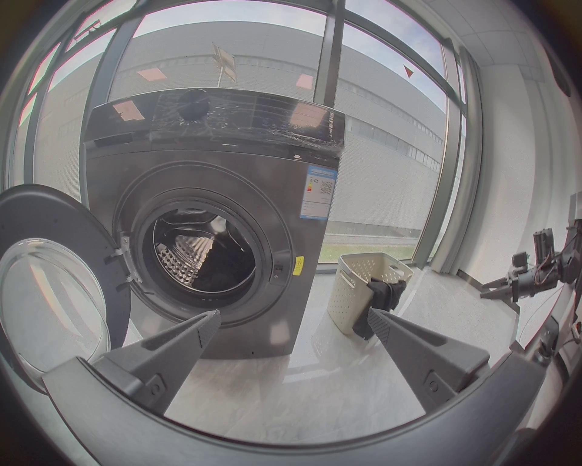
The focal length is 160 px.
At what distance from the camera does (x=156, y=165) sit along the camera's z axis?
8.95 inches

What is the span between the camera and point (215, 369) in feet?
1.492

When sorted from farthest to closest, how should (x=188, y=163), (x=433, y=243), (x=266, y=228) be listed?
(x=433, y=243) → (x=266, y=228) → (x=188, y=163)

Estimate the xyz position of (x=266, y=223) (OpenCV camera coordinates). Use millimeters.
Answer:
(-50, -20, 331)

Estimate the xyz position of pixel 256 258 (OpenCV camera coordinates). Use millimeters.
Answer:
(-77, 60, 353)

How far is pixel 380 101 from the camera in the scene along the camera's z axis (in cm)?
83.8

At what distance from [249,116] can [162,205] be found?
24.1 cm

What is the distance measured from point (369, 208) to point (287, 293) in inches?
41.55

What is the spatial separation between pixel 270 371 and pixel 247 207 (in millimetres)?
626

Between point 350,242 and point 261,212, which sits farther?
point 350,242

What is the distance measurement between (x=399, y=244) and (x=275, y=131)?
1.666 metres

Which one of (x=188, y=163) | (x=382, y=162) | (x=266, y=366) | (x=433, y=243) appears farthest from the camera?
(x=433, y=243)

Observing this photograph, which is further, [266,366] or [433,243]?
[433,243]

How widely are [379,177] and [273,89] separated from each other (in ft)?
3.149

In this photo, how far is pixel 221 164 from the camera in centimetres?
25.9

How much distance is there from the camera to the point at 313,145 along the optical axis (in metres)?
0.273

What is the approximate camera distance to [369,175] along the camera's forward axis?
1057 millimetres

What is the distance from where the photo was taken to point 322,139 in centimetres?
27.2

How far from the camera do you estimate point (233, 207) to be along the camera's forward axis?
0.994 ft

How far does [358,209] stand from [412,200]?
653 mm

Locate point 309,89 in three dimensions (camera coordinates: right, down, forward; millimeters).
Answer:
(119, -879, 749)

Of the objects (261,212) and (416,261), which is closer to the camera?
(261,212)

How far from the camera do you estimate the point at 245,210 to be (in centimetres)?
31.2
